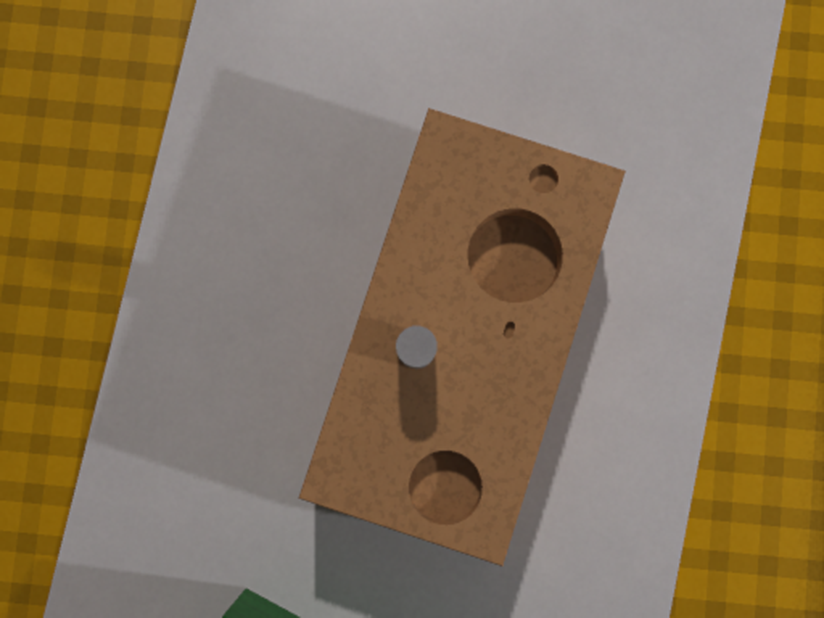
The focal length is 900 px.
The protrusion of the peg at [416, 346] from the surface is 3.5 centimeters.
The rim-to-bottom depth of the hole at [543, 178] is 0.5 centimeters.
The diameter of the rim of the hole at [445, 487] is 3.1 centimeters.
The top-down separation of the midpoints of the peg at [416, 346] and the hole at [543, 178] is 9.3 centimeters.
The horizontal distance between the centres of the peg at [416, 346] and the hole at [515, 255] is 5.9 centimeters.
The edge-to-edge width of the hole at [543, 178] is 1.3 centimeters.
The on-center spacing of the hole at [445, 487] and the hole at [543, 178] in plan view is 13.9 centimeters.
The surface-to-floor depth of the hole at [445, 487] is 1.1 centimeters.
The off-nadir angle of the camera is 5 degrees.
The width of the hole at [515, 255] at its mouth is 4.1 centimeters.
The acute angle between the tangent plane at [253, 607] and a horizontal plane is 90 degrees.
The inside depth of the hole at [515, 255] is 1.6 centimeters.
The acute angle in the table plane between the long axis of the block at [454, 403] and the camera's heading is 18 degrees.
